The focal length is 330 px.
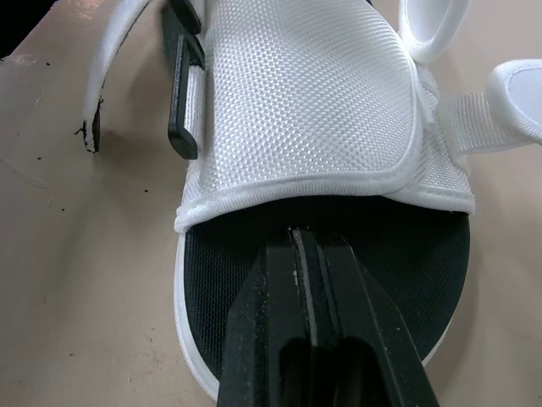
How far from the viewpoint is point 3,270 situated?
0.11 m

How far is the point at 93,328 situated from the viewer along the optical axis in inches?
3.93

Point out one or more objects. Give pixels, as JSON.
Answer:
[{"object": "footbed", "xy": [254, 254]}]

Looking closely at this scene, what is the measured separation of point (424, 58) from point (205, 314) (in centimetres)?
11.9

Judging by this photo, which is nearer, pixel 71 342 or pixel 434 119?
pixel 71 342

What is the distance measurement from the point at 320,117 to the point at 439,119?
5.6cm

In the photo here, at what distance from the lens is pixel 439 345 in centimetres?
10.6

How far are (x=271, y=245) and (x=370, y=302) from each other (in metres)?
0.02

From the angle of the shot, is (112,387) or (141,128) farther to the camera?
(141,128)

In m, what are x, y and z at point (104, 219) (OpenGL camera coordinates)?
(-0.062, -0.006, -0.121)

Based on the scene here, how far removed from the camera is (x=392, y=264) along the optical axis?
0.357 ft

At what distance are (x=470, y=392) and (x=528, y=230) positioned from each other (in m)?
0.08

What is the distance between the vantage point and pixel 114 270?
0.11 meters

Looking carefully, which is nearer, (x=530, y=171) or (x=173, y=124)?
(x=173, y=124)

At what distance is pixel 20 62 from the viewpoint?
16.5 centimetres

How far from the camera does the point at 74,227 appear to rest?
11.7cm

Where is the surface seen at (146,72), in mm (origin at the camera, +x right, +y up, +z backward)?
(-65, 68, -169)

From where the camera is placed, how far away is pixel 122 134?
14.4cm
